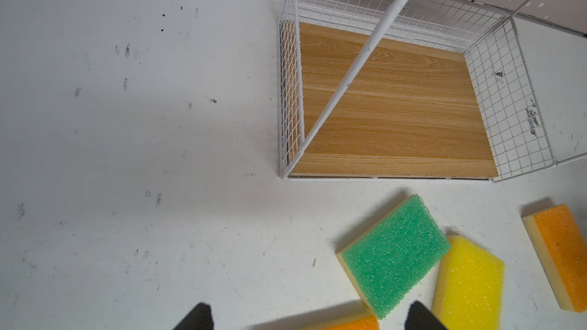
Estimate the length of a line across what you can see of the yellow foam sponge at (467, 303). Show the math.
True size ≈ 7.8 cm
Endpoints: (433, 299), (500, 307)
Size in the image = √((500 - 433)² + (307 - 299)²) = 67 px
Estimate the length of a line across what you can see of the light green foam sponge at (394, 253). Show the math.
True size ≈ 7.0 cm
Endpoints: (373, 226), (417, 282)
Size in the image = √((417 - 373)² + (282 - 226)²) = 71 px
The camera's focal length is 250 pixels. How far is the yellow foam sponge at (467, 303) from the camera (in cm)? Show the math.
Depth = focal length × true size / size in the image = 250 × 7.8 / 67 = 29.1 cm
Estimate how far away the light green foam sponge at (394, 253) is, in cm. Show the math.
Depth = focal length × true size / size in the image = 250 × 7.0 / 71 = 24.6 cm
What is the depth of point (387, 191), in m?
0.301
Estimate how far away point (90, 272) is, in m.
0.204
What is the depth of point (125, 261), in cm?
21.2
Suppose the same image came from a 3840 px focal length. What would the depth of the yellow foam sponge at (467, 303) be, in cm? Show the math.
Depth = focal length × true size / size in the image = 3840 × 7.8 / 67 = 447.0 cm
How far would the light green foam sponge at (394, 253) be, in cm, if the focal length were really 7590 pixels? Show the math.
Depth = focal length × true size / size in the image = 7590 × 7.0 / 71 = 748.3 cm
